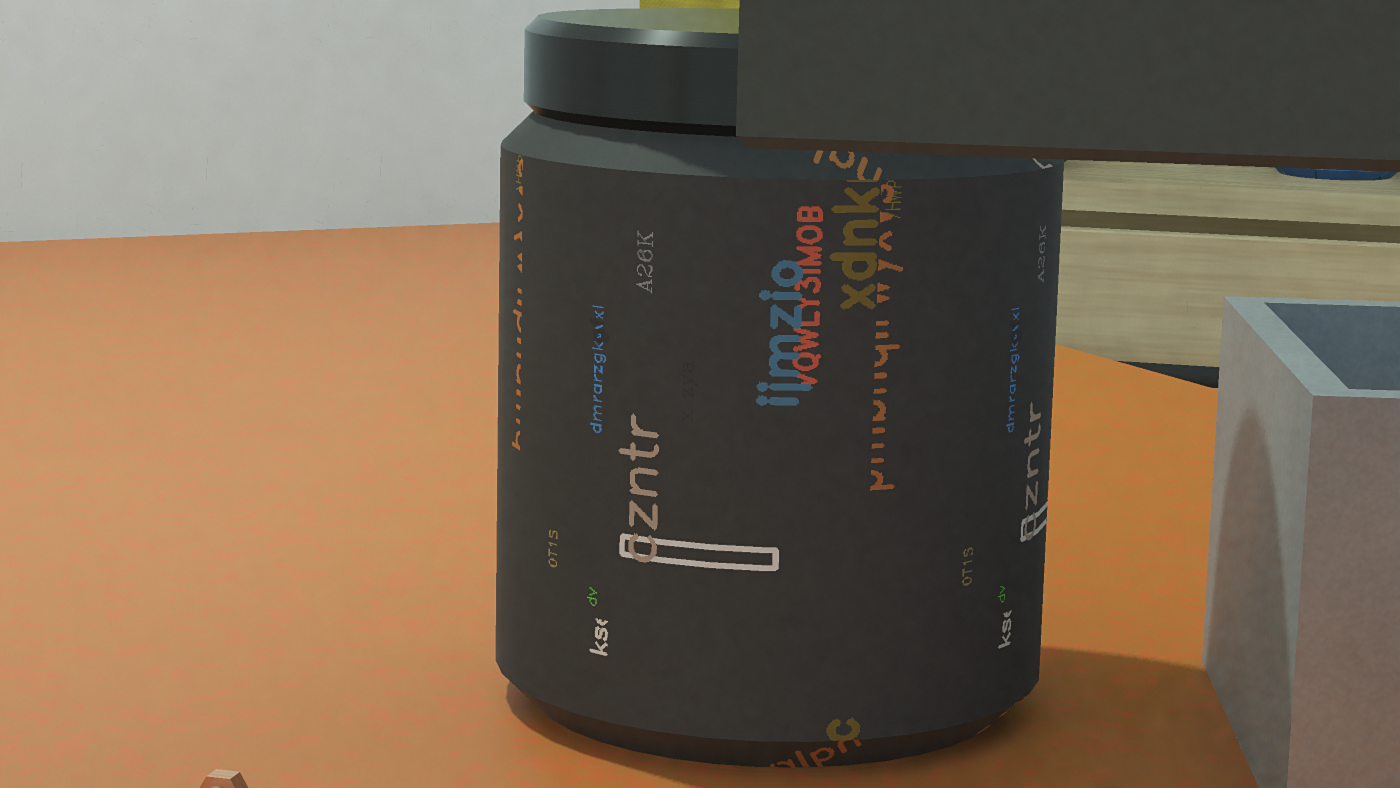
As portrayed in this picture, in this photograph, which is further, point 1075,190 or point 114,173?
point 1075,190

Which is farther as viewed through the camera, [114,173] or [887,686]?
[114,173]

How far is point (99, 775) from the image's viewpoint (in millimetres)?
397

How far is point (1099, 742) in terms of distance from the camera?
1.390ft

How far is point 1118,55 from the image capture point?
0.678ft

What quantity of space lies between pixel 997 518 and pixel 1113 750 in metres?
0.042

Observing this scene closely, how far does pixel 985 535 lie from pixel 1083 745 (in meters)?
0.040

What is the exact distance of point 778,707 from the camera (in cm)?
40.0

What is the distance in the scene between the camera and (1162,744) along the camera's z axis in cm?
42.3

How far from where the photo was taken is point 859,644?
0.400 metres

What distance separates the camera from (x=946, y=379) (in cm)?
39.8

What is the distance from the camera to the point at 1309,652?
0.376 metres

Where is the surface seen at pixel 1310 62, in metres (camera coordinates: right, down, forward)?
(0.046, -0.025, 0.205)

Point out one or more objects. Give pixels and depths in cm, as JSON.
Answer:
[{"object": "jar", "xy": [762, 415], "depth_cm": 39.2}]

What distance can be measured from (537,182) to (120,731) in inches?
4.19

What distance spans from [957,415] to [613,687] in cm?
6.6

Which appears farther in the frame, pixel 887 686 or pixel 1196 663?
pixel 1196 663

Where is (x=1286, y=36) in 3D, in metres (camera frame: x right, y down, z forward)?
(0.044, -0.027, 0.205)
